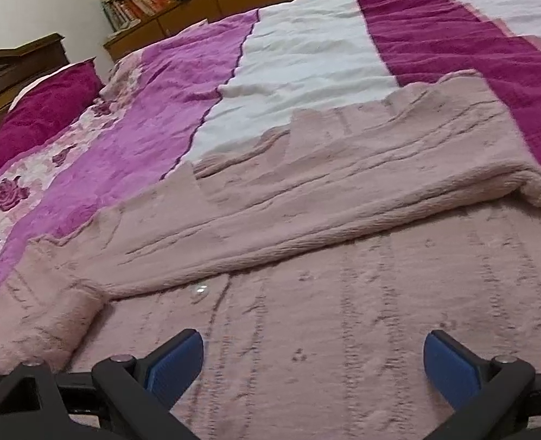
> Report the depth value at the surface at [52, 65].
1797 millimetres
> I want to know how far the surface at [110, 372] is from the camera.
83 millimetres
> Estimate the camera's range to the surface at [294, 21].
898 millimetres
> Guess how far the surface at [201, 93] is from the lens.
752 millimetres
